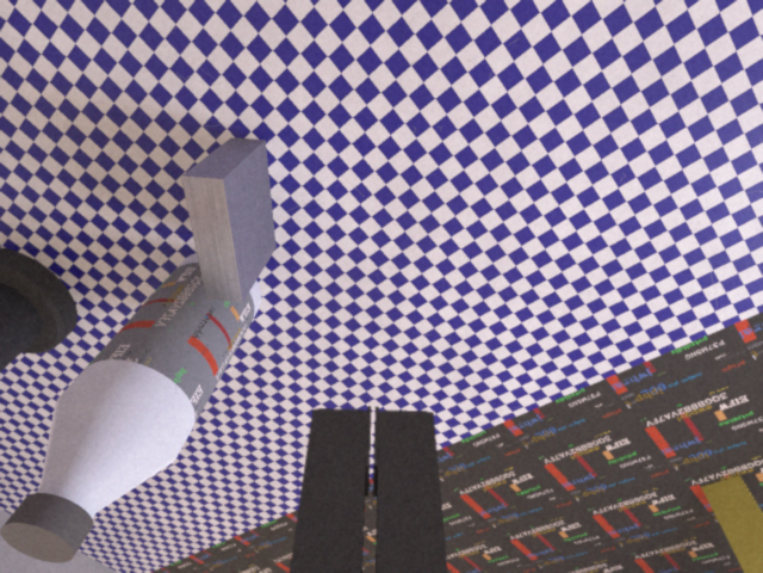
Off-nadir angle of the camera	34 degrees
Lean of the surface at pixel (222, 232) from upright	90 degrees
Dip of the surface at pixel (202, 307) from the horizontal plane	90 degrees
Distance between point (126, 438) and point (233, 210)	120 millimetres
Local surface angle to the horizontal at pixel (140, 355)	90 degrees
